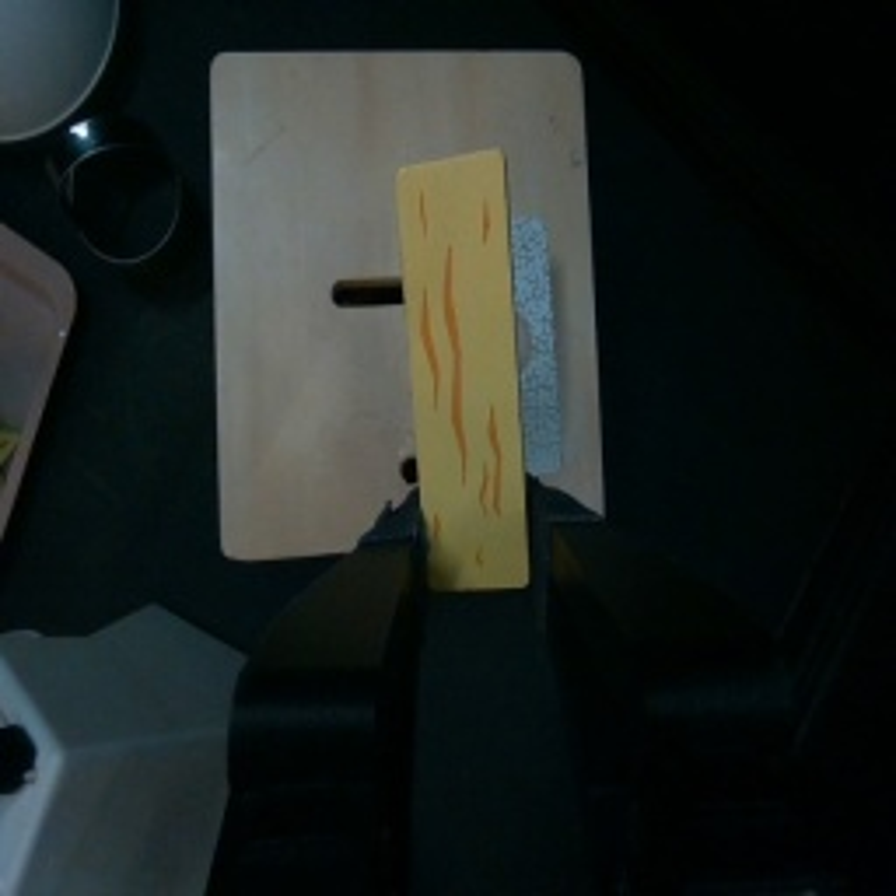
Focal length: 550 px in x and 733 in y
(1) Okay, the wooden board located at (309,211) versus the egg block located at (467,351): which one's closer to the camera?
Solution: Closer: the egg block
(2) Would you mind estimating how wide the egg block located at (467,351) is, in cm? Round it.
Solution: roughly 2cm
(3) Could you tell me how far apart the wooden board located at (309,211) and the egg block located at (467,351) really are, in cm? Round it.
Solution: Straight line: 12cm.
